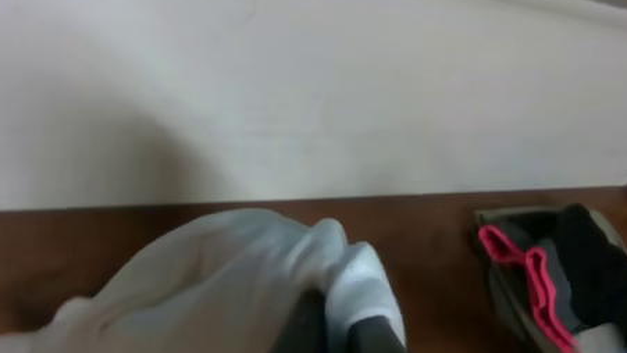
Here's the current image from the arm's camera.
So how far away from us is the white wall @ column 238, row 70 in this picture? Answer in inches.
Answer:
around 16.8 inches
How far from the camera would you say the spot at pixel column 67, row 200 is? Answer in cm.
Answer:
around 53.3 centimetres
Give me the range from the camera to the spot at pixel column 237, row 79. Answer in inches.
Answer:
around 17.2 inches
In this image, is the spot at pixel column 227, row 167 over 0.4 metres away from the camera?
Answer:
yes
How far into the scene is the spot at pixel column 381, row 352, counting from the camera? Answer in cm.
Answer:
around 6.6 centimetres
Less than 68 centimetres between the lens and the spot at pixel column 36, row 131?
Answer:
yes
